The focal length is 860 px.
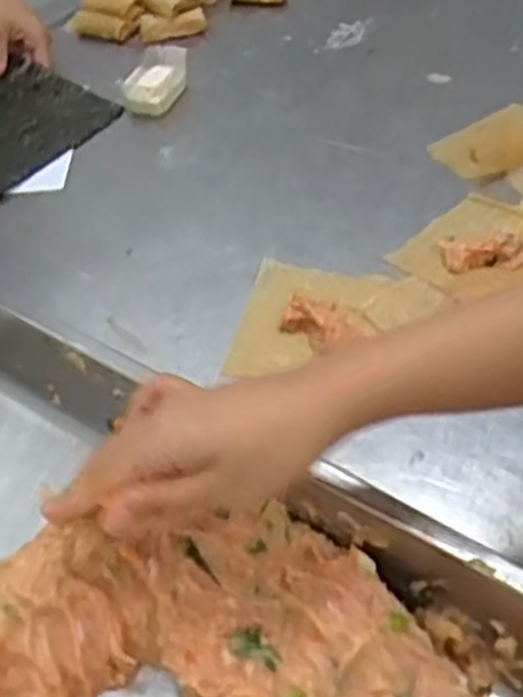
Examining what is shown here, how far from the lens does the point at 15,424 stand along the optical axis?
57.9 centimetres

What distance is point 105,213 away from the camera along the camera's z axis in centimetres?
73.7

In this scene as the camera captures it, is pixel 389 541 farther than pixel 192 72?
No

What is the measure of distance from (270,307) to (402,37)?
42.3 cm

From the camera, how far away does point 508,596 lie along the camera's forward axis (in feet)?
1.382

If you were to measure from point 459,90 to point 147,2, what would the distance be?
365 mm

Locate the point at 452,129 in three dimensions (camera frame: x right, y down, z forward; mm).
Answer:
(181, -206, 787)

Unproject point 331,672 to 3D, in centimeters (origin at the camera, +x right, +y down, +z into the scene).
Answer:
(3.3, 14.5, 42.5)

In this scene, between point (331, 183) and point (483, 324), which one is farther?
point (331, 183)

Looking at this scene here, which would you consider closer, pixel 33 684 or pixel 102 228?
pixel 33 684

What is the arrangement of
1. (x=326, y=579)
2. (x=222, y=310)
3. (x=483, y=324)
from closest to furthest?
(x=483, y=324)
(x=326, y=579)
(x=222, y=310)

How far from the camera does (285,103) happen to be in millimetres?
815

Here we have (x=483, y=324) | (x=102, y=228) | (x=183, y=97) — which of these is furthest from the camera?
(x=183, y=97)

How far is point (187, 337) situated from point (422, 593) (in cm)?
25.9

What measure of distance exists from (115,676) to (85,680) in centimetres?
1.5

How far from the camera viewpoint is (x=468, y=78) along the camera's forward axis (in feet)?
2.824

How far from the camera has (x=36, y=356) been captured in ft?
1.959

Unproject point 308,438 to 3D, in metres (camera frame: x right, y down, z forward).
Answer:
(0.021, 0.039, 0.398)

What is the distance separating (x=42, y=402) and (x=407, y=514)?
25.9cm

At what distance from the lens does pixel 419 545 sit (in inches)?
17.38

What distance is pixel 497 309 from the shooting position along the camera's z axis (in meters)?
0.397

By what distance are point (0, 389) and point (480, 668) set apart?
0.342 m

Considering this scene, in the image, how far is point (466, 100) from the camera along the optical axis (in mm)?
812
